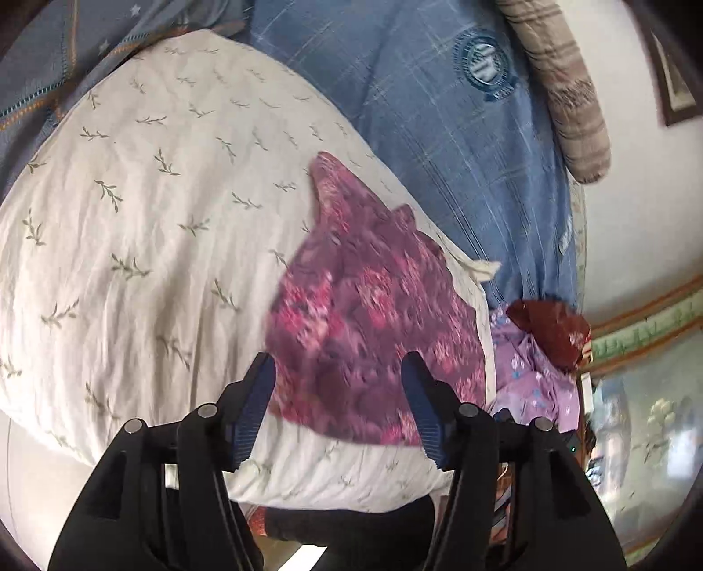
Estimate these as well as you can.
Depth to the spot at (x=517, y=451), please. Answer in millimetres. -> About 62 millimetres
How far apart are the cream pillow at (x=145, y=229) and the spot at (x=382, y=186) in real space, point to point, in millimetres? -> About 308 millimetres
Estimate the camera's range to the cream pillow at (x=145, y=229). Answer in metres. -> About 0.134 metres
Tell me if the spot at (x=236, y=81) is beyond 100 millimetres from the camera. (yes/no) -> Yes
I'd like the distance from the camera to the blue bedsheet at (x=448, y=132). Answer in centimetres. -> About 40.2 centimetres
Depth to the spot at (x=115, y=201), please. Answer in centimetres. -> About 12.0 centimetres
